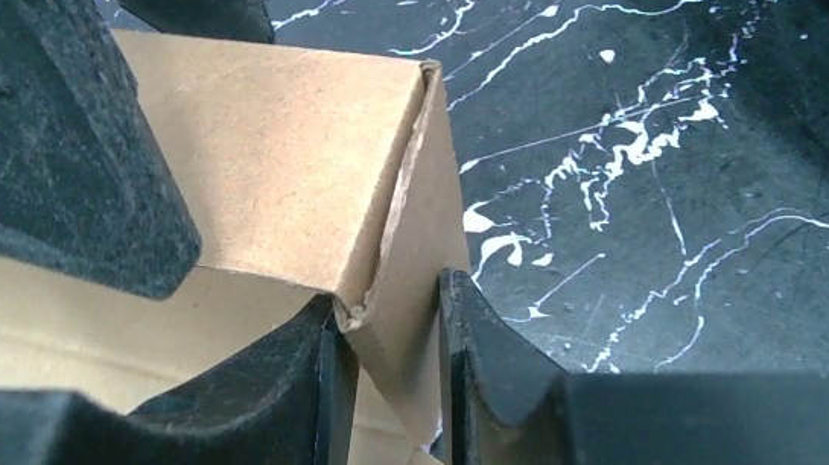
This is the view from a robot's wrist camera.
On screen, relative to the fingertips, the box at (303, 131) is higher.
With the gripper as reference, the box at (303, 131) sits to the left.
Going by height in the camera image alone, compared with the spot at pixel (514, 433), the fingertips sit higher.
